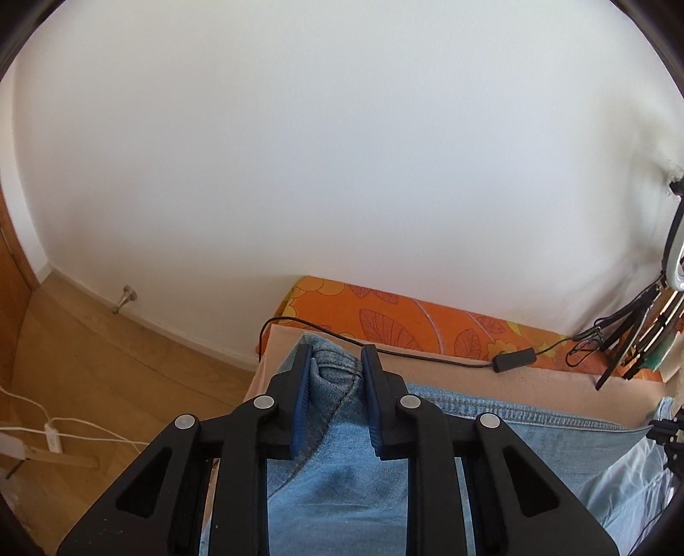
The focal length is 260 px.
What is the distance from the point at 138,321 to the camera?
0.562 metres

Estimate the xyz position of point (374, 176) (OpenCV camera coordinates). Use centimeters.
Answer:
(3.4, -10.1, 23.4)

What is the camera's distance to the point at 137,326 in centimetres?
56.1

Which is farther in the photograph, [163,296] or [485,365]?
[163,296]

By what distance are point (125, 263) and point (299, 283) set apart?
0.404 m

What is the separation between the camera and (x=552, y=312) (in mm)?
290

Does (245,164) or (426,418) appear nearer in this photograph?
(426,418)

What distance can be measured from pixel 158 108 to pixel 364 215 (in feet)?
0.925

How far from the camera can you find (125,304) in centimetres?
52.9

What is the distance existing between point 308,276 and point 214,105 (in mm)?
239

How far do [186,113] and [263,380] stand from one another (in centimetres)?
29.2

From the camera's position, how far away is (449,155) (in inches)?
8.00

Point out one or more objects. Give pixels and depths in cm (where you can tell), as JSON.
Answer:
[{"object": "white wall", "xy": [342, 171], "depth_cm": 23.6}, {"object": "pants", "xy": [338, 483]}]

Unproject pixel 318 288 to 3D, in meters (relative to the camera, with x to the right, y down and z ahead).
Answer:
(-0.025, 0.008, 0.323)

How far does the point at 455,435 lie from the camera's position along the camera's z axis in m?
0.061

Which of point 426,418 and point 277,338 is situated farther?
point 277,338

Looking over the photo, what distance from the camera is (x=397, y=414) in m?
0.070

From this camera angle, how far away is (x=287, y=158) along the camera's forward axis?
0.772 ft
